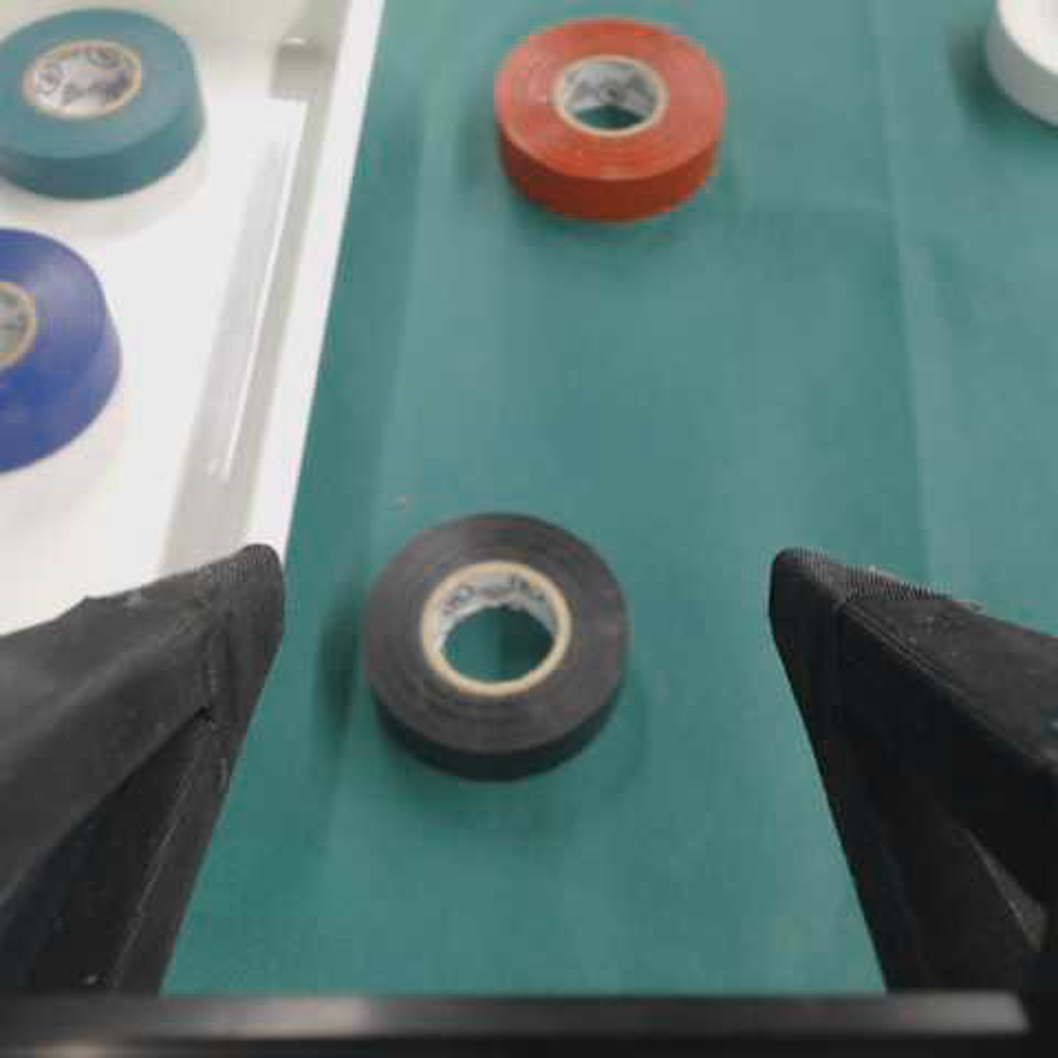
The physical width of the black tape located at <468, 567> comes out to 0.064 meters.
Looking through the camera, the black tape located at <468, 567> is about 0.353 meters away.
